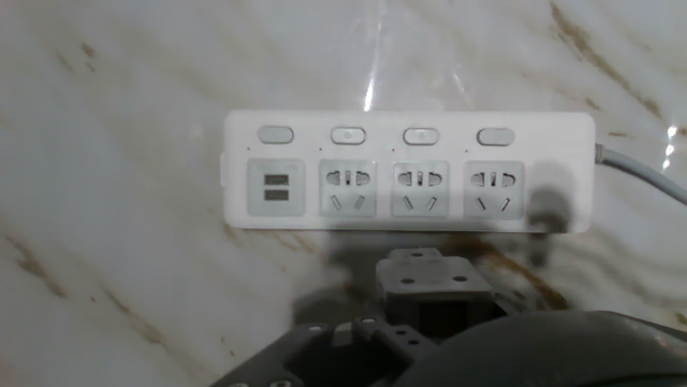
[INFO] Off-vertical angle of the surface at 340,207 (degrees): 88
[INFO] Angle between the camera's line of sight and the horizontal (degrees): 86
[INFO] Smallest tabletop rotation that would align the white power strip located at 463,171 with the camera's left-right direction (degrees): 1
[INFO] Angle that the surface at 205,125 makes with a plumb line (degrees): 90
